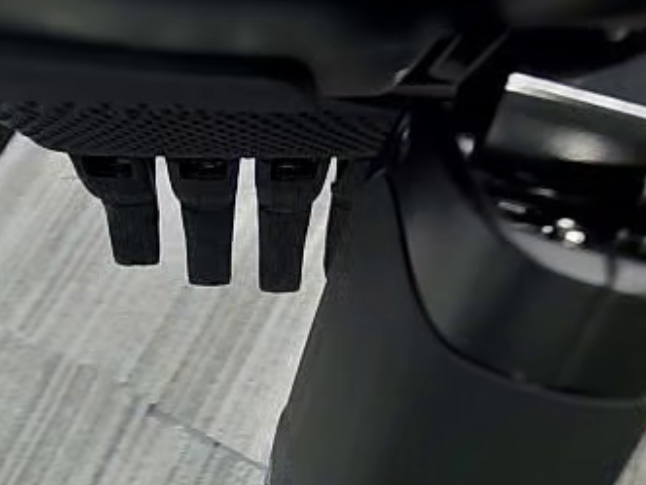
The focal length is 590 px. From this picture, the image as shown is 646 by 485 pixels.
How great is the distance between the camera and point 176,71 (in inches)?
2.44

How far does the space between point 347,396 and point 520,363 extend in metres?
0.024

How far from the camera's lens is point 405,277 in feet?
0.226

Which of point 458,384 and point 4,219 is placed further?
point 4,219

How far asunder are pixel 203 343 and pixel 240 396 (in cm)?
6.4

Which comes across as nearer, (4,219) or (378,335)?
(378,335)

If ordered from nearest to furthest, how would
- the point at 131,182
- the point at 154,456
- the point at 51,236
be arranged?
the point at 131,182
the point at 154,456
the point at 51,236

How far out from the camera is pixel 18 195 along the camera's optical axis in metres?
0.632

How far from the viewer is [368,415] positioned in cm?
7.5

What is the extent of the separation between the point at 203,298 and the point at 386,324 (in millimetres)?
539

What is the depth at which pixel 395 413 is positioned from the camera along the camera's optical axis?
72 millimetres

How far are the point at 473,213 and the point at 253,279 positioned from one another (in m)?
0.544

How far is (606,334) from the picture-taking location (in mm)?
62

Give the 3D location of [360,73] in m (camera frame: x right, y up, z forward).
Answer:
(0.004, 0.018, 0.063)

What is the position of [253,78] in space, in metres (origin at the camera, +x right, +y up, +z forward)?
(-0.008, 0.018, 0.064)

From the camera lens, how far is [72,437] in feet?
1.785

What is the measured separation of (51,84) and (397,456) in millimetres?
60

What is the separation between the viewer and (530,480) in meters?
0.071

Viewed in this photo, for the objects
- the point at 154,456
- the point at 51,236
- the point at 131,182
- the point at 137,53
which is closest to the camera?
the point at 137,53

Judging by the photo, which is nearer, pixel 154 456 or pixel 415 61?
pixel 415 61

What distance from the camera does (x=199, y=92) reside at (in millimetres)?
67

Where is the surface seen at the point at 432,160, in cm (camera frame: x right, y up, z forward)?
(1.2, 0.9, 6.7)

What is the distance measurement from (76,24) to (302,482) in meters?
0.070
